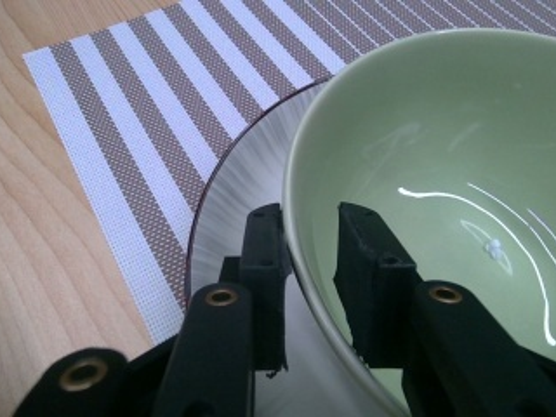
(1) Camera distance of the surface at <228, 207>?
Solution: About 0.141 metres from the camera.
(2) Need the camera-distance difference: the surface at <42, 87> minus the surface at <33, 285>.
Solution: 0.048 metres more distance.
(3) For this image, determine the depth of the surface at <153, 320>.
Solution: 0.146 metres or so.
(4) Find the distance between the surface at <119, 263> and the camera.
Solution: Roughly 0.157 metres from the viewpoint.
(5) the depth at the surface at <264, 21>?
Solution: About 0.227 metres from the camera.
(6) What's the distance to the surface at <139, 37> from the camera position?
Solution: 0.219 metres.
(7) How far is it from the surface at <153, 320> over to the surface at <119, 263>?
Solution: roughly 0.029 metres
